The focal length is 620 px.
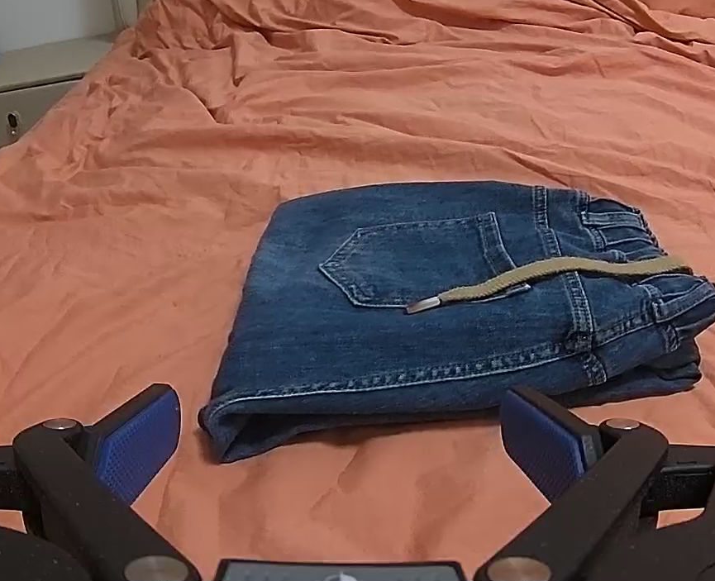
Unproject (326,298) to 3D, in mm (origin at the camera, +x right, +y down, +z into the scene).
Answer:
(-21, 5, 408)

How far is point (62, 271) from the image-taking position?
0.479m

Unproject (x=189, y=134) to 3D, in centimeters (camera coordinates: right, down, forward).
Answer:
(-19.0, -17.5, 66.5)

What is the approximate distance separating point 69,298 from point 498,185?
1.201 ft

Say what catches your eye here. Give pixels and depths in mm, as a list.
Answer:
- bed (7, 224): 543 mm
- bit heavy pants (445, 298): 390 mm

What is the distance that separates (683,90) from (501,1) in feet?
1.272

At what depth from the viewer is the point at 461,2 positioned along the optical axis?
101.7 centimetres

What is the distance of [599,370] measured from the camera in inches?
14.16

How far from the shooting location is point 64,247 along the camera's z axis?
50.9 centimetres

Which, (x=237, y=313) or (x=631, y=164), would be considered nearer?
(x=237, y=313)

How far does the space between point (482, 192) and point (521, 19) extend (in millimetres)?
667

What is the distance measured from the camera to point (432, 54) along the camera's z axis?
2.938 feet

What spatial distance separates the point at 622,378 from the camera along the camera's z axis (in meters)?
0.379

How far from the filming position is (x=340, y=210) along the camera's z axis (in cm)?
51.2

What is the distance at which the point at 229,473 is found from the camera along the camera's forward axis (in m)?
0.334

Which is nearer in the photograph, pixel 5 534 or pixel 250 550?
pixel 5 534

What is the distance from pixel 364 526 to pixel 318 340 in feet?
0.375

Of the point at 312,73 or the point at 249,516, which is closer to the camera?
the point at 249,516
